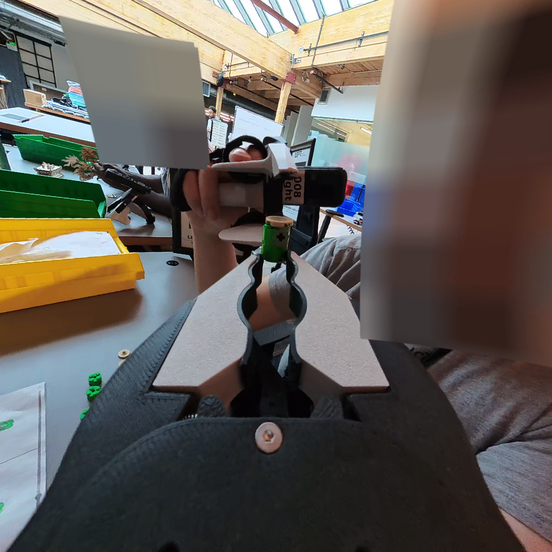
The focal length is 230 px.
Find which of the point at (500, 415) and the point at (118, 314) lies farther from the camera. Answer in a sentence. Answer: Between the point at (500, 415) and the point at (118, 314), the more distant from the lens is the point at (118, 314).
Roughly how much farther back than the point at (316, 218) is the point at (210, 2), in cm? A rough figure will do. Answer in a sentence. Answer: The extra depth of the point at (210, 2) over the point at (316, 218) is 310 centimeters.
What distance separates the point at (283, 500) from the camera, in cm? A rough figure will do. Answer in a sentence. Answer: The point at (283, 500) sits 4 centimeters from the camera.
Give me the range from the camera to the point at (217, 297). Measure in cm. A rough figure will do. Answer in a sentence. Answer: The z-distance from the camera to the point at (217, 297) is 10 centimeters.
I want to know how far the point at (218, 12) is from the camera. Measure in cm. A rough figure will do. Answer in a sentence. Answer: Seen from the camera, the point at (218, 12) lies at a depth of 476 centimeters.
Q: distance between the point at (217, 297) and the point at (283, 500), in cm? A rough figure will do. Answer in a sentence. Answer: In the real scene, the point at (217, 297) and the point at (283, 500) are separated by 7 centimeters, point to point.
How far do you reckon the point at (118, 314) is from the point at (316, 218), in cm? A rough figure will do. Answer in a sentence. Answer: The distance of the point at (118, 314) from the point at (316, 218) is about 128 centimeters.
